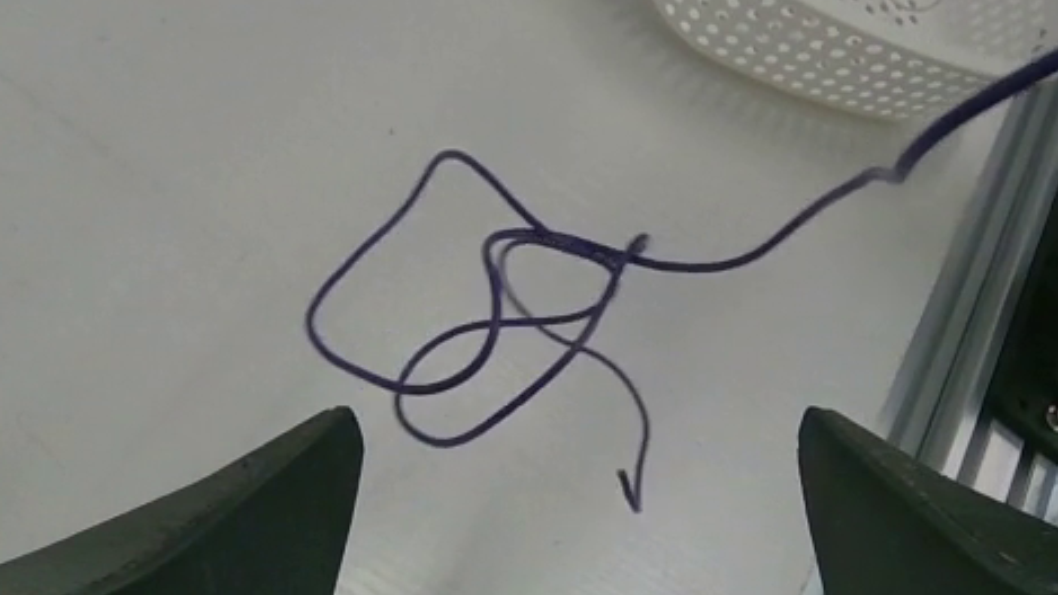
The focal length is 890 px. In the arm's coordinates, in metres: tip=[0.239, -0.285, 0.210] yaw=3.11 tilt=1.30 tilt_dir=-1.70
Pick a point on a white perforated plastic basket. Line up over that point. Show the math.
White perforated plastic basket: pixel (892, 34)
Spot straight below the gripper: (398, 576)
Error right in the picture ≈ 0.183 m
Error up in the picture ≈ 0.230 m
Picture right, in the arm's axes = (cos(yaw), sin(yaw)) = (cos(3.11), sin(3.11)) = (-1.000, 0.032)
Picture up, in the arm's axes = (-sin(yaw), cos(yaw)) = (-0.032, -1.000)
Move = error right × picture right + error up × picture up = 0.183 × (-1.000, 0.032) + 0.230 × (-0.032, -1.000) = (-0.190, -0.224) m
New position = tip + move = (0.239, -0.285) + (-0.190, -0.224) = (0.049, -0.509) m
Distance to move = √((-0.190)² + (-0.224)²) = 0.294 m
Lined up before moving (within 0.02 m)? 0.294 ≥ 0.02, so no
